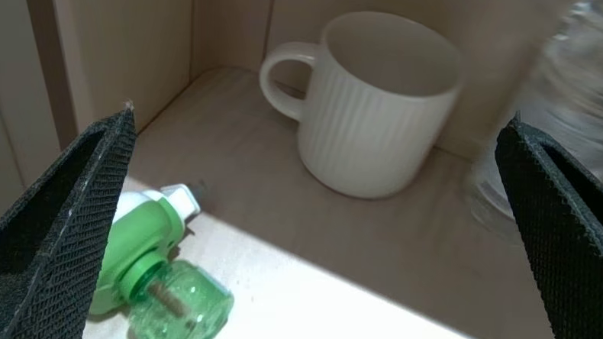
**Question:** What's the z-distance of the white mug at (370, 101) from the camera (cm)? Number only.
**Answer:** 28.5

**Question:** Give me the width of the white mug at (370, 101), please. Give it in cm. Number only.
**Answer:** 11.9

